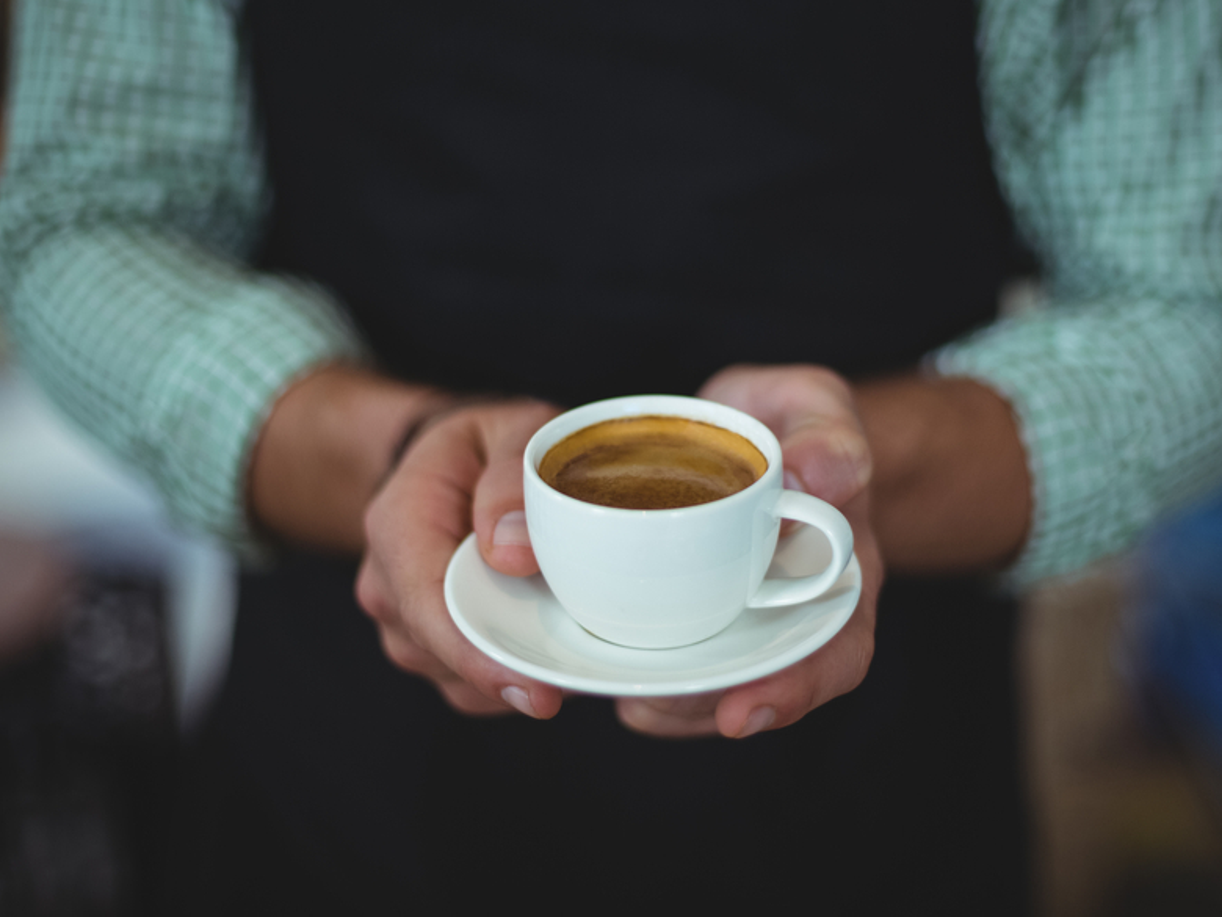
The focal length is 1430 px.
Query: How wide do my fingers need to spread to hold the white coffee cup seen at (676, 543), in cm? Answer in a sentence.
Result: The true width of the white coffee cup seen at (676, 543) is 8.5 centimetres.
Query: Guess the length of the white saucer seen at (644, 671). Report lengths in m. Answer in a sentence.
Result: In the real world, the longest dimension of the white saucer seen at (644, 671) is about 0.132 metres.
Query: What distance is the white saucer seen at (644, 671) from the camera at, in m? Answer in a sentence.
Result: The estimated depth of the white saucer seen at (644, 671) from the camera is 0.475 metres.
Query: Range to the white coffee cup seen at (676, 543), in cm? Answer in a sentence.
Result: From where the picture was taken, the white coffee cup seen at (676, 543) is about 47.6 centimetres away.
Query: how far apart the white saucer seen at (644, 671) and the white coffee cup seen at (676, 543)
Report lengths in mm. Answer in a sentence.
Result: Measured in 3D, the distance from the white saucer seen at (644, 671) to the white coffee cup seen at (676, 543) is 44 millimetres.
